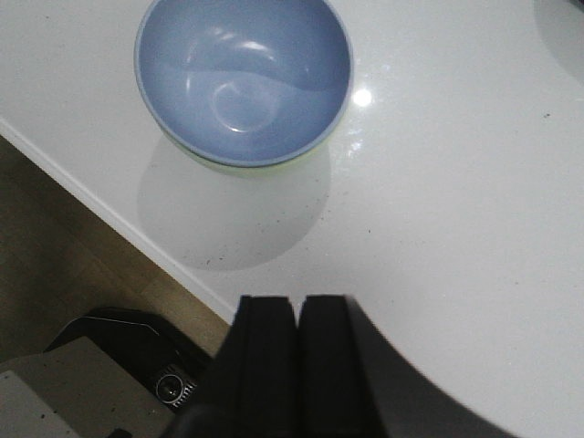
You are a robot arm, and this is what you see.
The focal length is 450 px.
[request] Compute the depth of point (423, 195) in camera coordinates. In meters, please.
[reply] Maybe 0.330 meters.
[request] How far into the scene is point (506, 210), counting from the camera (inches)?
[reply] That's 12.8 inches.
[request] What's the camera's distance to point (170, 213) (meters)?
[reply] About 0.326 meters.
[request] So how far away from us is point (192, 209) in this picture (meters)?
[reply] Around 0.327 meters.
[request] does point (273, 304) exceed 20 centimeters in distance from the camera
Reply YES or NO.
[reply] NO
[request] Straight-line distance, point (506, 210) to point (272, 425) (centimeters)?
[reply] About 30.3 centimeters, straight-line.
